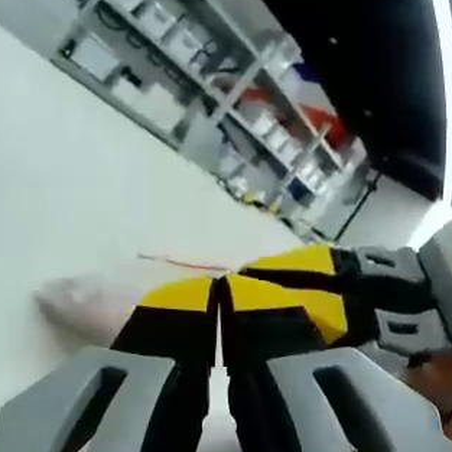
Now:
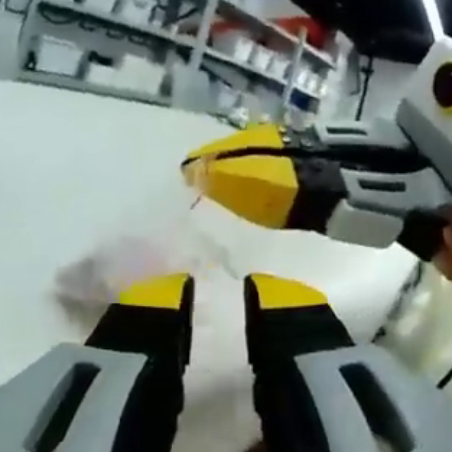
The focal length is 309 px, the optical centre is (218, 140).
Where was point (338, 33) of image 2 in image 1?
[357, 140]
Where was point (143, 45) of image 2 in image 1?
[175, 82]
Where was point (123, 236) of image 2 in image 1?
[114, 267]
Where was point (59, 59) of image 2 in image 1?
[95, 60]
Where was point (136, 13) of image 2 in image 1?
[181, 49]
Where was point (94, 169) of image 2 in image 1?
[101, 190]
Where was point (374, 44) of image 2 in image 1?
[386, 161]
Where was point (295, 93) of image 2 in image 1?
[295, 181]
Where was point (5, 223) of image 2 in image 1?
[11, 209]
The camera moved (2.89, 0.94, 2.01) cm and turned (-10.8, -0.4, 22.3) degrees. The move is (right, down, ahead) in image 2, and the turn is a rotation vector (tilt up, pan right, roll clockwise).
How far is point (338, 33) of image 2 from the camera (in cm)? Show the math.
Match in image 1: (357, 140)
Lens distortion: too large to triangulate
Depth by eye ~ 510.0 cm
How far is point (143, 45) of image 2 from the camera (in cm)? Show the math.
Match in image 1: (175, 82)
Lens distortion: too large to triangulate
Depth by eye ~ 306.7 cm
